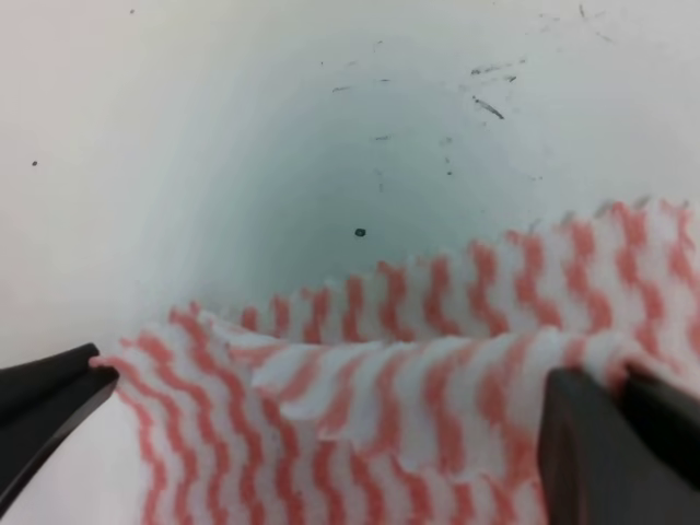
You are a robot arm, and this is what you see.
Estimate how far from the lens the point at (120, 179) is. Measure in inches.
11

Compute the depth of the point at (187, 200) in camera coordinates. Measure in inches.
10

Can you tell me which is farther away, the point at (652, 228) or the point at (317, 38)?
point at (317, 38)

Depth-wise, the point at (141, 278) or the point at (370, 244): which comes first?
point at (370, 244)

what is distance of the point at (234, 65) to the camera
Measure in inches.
11

